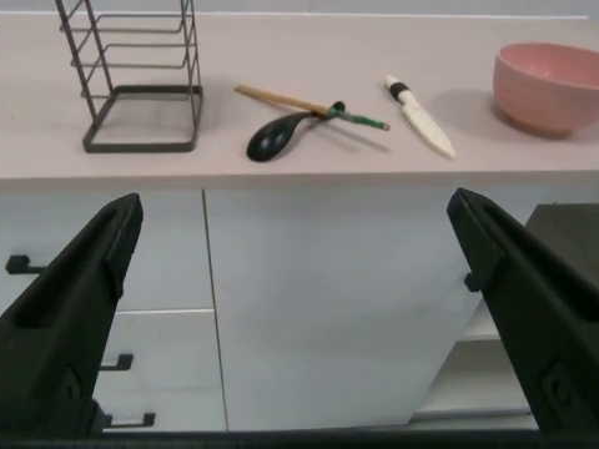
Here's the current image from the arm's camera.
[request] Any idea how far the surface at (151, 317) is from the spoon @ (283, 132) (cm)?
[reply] 32.2 centimeters
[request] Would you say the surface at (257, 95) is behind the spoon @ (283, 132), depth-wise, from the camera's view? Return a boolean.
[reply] True
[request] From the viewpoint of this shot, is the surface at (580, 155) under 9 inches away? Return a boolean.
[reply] False
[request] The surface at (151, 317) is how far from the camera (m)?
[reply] 0.555 meters
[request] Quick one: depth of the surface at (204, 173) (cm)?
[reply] 39.8 centimeters
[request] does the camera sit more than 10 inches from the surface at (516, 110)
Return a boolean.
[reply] True
